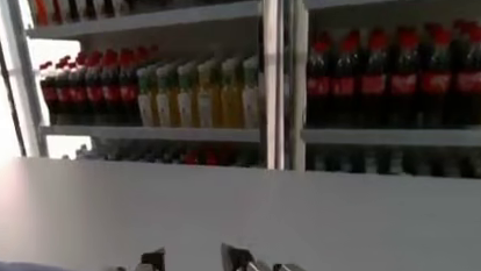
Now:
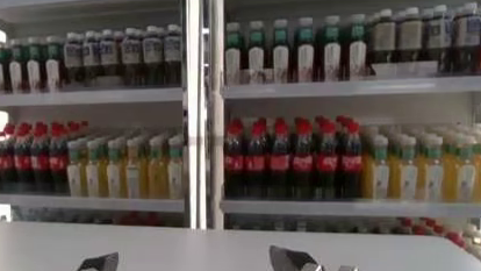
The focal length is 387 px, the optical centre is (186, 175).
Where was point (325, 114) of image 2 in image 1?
[439, 19]
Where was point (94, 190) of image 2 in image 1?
[166, 120]
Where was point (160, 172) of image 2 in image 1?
[234, 99]
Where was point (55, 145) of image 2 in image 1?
[124, 74]
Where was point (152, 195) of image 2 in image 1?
[226, 125]
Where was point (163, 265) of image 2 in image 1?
[228, 214]
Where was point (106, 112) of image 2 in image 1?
[176, 34]
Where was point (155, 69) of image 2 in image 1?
out of view
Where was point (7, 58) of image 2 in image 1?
out of view
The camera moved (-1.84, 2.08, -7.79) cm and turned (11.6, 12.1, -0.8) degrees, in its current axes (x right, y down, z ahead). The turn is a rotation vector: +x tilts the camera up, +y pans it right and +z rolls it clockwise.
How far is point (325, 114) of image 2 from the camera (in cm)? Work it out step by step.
Match in image 1: (439, 19)
Lens distortion: small
Without the rotation = (439, 19) rotated by (-11.6, -12.1, 0.8) degrees = (327, 118)
Parallax in y = 118 − 114 = 4 px, too small to triangulate
Depth ≈ 146.0 cm
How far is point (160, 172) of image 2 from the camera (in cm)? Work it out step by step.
Match in image 1: (234, 99)
Lens distortion: small
Without the rotation = (234, 99) rotated by (-11.6, -12.1, 0.8) degrees = (152, 179)
Parallax in x = 152 − 160 = -8 px, too small to triangulate
Depth ≈ 128.0 cm
